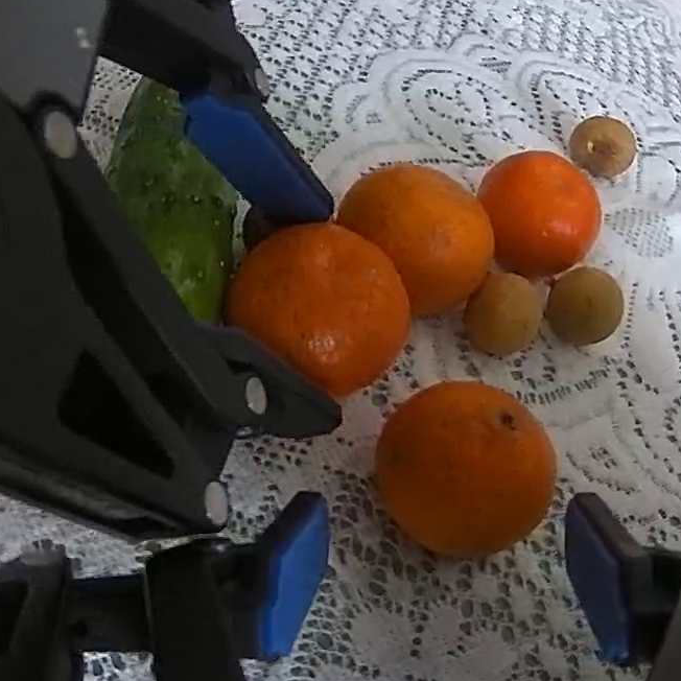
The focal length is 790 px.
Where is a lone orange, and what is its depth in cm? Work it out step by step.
Location: (466, 469)
Edges: (405, 401), (524, 538)
Apparent size = sqrt((524 - 405)^2 + (538 - 401)^2) = 181 px
Physical size ≈ 4.4 cm
Depth = focal length * physical size / apparent size = 790 * 4.4 / 181 = 19.2 cm
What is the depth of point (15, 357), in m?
0.084
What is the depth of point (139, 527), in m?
0.112
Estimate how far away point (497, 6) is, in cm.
40.6
